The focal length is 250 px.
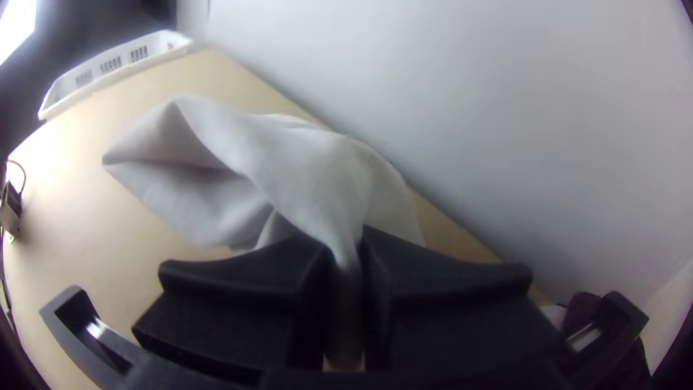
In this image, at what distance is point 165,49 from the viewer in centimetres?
69.7

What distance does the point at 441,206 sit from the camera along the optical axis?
525 mm

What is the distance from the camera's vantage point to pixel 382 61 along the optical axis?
461mm

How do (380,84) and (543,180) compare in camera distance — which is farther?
(380,84)

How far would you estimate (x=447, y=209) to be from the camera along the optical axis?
0.52m

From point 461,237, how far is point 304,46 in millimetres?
543

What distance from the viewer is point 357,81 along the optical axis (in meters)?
0.52

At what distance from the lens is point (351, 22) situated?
0.46 m

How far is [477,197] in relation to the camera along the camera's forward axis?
18.14 inches

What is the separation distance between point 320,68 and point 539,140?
19.61 inches

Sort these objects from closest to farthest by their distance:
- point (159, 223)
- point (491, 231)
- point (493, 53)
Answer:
1. point (159, 223)
2. point (493, 53)
3. point (491, 231)

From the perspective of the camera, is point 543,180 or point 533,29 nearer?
point 533,29

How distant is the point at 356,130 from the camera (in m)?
0.58

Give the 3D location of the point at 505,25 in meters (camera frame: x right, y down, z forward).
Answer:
(0.253, -0.224, 0.289)

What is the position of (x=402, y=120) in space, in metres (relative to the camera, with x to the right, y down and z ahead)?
(0.113, -0.093, 0.495)

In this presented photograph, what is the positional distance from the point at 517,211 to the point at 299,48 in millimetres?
628

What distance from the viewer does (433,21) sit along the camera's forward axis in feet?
1.19

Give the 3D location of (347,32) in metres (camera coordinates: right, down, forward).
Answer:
(0.001, -0.283, 0.473)

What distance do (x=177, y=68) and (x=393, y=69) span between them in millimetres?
535

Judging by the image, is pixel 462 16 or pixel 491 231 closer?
pixel 462 16

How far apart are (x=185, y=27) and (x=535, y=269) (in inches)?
69.73

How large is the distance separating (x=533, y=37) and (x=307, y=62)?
501mm

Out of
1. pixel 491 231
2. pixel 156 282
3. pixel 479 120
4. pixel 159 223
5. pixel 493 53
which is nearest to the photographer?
pixel 156 282
